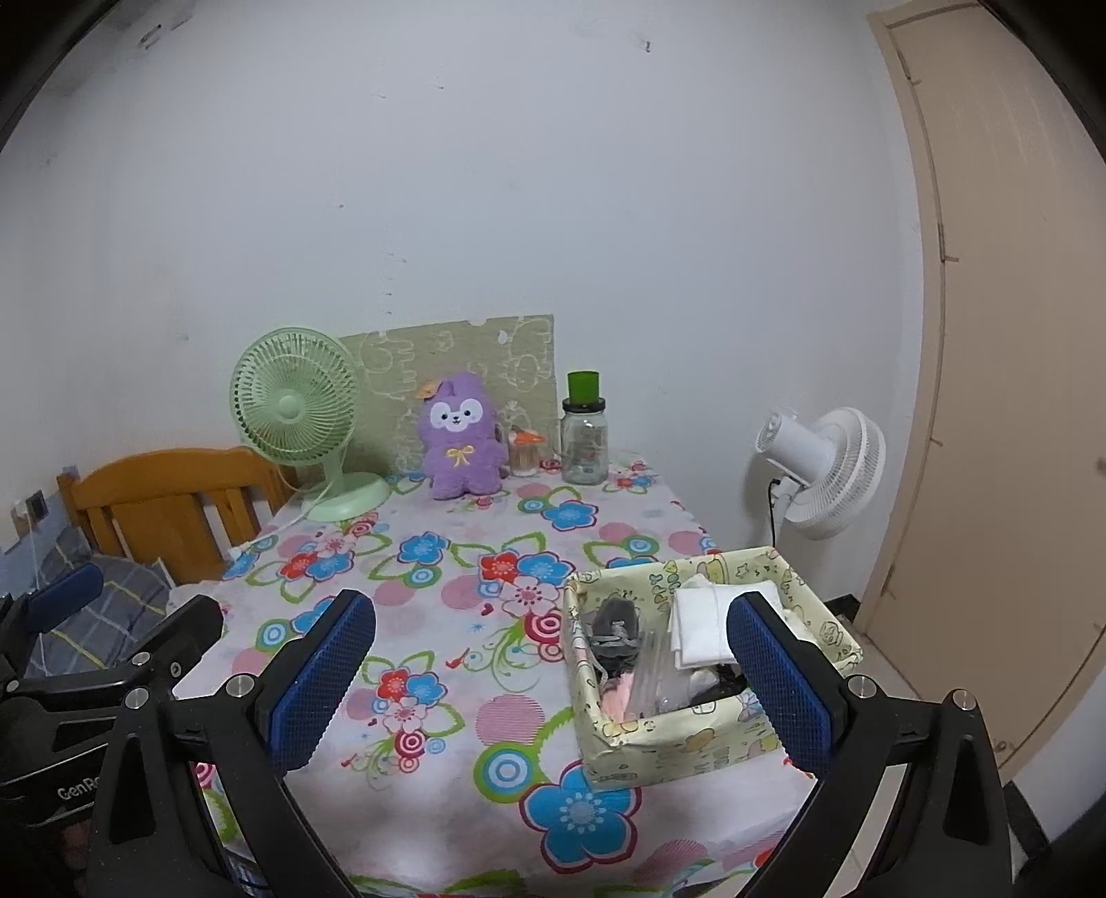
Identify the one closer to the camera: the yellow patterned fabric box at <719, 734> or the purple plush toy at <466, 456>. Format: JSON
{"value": "yellow patterned fabric box"}
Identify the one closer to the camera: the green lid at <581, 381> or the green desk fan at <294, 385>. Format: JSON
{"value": "green desk fan"}
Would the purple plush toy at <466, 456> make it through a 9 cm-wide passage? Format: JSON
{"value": false}
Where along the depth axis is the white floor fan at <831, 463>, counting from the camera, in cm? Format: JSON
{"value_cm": 71.7}
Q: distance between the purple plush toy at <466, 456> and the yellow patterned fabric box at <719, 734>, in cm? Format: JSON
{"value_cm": 57.4}
